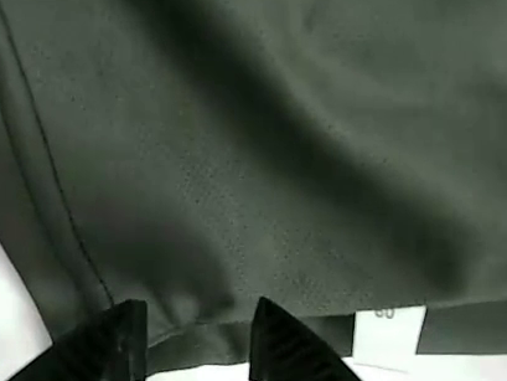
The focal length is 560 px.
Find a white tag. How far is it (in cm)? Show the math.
Pixel: (386, 330)
Edges: (353, 334), (418, 340)
Span in pixels = √((418 - 353)² + (340 - 334)²) = 65 px
Real span ≈ 1.9 cm
Depth = focal length × real span / span in pixels = 560 × 1.9 / 65 = 16.4 cm
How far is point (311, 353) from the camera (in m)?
0.109
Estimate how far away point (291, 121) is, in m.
0.131
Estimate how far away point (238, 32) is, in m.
0.121
